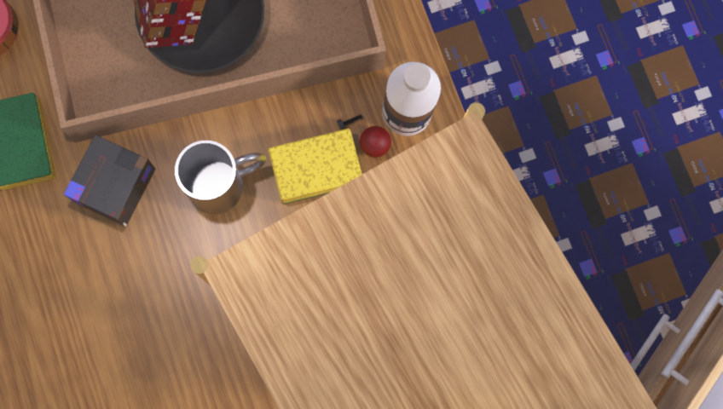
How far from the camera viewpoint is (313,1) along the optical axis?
1.359 m

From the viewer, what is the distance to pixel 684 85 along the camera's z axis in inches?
85.18

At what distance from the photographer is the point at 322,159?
1.291m

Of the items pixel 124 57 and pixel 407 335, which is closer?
pixel 407 335

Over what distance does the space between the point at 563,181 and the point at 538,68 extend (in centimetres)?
24.1

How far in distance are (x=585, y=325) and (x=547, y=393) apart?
48 millimetres

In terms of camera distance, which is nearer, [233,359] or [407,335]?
[407,335]

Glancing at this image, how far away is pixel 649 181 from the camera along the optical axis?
2127 millimetres

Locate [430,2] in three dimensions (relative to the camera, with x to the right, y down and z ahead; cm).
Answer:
(14.2, -41.8, 217.6)

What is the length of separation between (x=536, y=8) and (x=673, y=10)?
286 mm

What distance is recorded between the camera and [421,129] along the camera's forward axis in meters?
1.321

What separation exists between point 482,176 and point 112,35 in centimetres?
80.9

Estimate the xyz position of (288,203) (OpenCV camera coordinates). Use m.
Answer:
(-0.091, -0.002, 1.314)

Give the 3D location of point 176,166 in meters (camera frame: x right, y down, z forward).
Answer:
(-0.213, -0.044, 1.211)

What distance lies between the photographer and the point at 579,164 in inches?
83.77

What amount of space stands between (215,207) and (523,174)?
0.996 metres

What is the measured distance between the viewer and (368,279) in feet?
2.137

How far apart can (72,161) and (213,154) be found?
0.187m

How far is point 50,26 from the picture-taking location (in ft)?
4.282

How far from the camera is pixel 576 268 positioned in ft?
6.861
